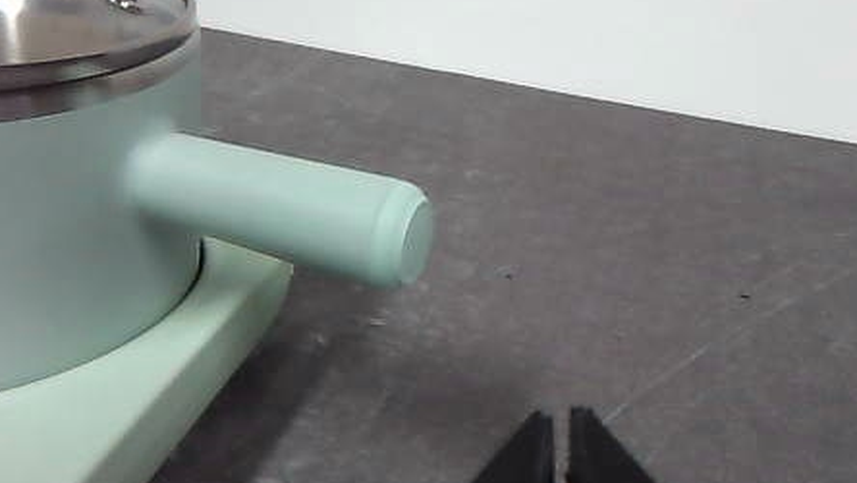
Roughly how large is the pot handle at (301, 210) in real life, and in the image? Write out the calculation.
Actual span ~ 8.6 cm
Edges: (130, 168), (430, 243)
Span in pixels = sqrt((430 - 130)**2 + (243 - 168)**2) = 309 px
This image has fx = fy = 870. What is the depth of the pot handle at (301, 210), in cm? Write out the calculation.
Distance from the camera = focal length * actual span / span in pixels = 870 * 8.6 / 309 = 24.2 cm
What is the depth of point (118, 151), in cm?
24.0
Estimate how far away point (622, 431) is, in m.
0.35
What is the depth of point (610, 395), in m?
0.37
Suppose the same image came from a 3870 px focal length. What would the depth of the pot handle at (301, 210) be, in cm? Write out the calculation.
Distance from the camera = focal length * actual span / span in pixels = 3870 * 8.6 / 309 = 107.7 cm
